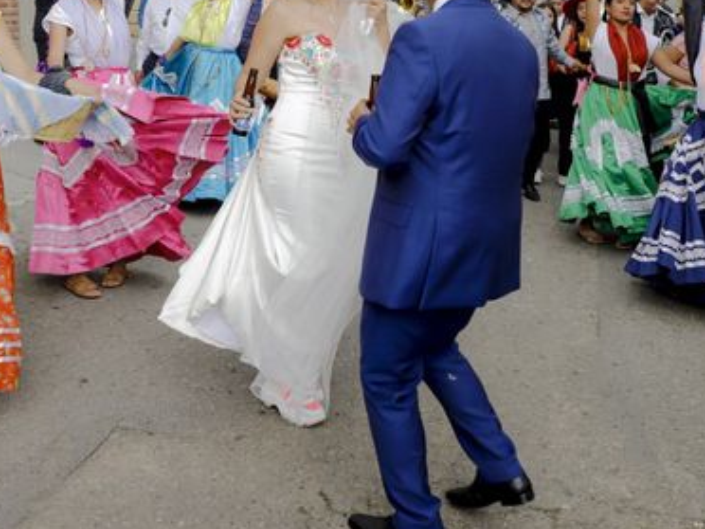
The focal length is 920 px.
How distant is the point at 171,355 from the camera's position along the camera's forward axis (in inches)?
170

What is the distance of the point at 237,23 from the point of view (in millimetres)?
7149

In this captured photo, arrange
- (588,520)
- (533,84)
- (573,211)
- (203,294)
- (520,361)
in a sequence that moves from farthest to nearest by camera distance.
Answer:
1. (573,211)
2. (520,361)
3. (203,294)
4. (588,520)
5. (533,84)

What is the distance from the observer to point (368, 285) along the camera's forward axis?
2.75 meters

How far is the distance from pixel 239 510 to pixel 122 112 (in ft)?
8.05

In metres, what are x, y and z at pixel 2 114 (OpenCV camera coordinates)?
(-1.36, -0.58, 3.53)

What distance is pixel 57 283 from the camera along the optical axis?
5.18 meters

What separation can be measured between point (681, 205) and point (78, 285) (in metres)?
3.57

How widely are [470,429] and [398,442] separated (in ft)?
1.07

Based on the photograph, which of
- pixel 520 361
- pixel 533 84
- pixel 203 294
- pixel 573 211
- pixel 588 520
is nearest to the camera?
pixel 533 84

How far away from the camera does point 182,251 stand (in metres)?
5.27

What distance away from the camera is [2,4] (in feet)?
32.0

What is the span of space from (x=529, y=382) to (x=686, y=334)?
4.48 feet

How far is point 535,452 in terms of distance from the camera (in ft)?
12.2

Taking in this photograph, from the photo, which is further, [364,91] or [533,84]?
[364,91]

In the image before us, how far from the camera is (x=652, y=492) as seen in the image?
11.4 feet

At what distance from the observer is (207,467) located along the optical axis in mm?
3341

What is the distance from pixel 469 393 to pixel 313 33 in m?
1.73

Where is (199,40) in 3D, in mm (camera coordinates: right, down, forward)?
(-1210, -1772, 7182)

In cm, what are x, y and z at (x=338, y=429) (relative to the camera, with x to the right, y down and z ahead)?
(-6, 65, 372)

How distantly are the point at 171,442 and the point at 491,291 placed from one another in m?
1.43

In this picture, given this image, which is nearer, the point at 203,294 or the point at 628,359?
the point at 203,294

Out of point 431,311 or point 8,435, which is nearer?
point 431,311
